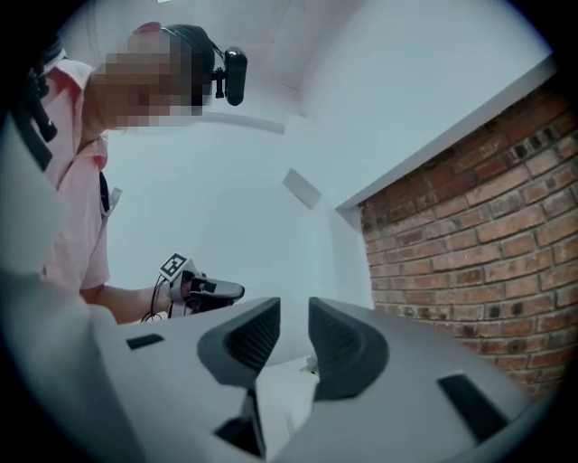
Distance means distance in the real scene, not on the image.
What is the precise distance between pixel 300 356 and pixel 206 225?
2.514 ft

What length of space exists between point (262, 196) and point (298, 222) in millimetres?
238

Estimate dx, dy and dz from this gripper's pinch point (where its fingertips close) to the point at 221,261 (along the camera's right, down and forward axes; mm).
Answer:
(-301, 76, 438)

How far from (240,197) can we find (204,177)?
9.02 inches

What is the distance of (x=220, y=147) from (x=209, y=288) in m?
0.829

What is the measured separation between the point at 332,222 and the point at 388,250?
11.05 inches

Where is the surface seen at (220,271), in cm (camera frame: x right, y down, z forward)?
(-30.7, 16.9, 53.1)

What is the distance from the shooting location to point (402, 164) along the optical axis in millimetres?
344

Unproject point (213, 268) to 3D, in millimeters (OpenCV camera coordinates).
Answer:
(-337, 153, 523)

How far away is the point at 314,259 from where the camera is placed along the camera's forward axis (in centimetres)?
70.7

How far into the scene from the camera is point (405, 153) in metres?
0.319

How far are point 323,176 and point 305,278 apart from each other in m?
0.541

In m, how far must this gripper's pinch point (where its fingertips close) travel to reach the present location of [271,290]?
0.530

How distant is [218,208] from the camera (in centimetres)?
60.3

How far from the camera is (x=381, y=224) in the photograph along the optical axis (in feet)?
1.837

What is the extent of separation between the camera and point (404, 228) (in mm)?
458

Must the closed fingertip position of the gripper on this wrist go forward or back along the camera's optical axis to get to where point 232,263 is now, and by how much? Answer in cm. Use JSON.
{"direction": "forward", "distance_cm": 45.3}

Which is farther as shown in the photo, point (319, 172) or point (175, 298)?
point (319, 172)

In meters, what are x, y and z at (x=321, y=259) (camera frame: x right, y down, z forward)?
(0.139, 0.139, 0.662)

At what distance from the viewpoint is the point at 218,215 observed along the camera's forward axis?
1.949 feet

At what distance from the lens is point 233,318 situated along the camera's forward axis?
6.7 centimetres

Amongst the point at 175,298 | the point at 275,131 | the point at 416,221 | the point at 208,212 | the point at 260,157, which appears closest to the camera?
the point at 175,298

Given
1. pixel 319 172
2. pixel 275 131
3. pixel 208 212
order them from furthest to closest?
1. pixel 275 131
2. pixel 319 172
3. pixel 208 212

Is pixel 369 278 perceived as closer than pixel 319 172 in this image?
Yes

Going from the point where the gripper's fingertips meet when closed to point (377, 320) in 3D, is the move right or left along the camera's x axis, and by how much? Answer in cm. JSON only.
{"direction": "right", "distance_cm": 5.4}

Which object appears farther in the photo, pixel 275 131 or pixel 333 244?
pixel 275 131

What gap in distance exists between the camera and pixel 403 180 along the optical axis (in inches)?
17.82
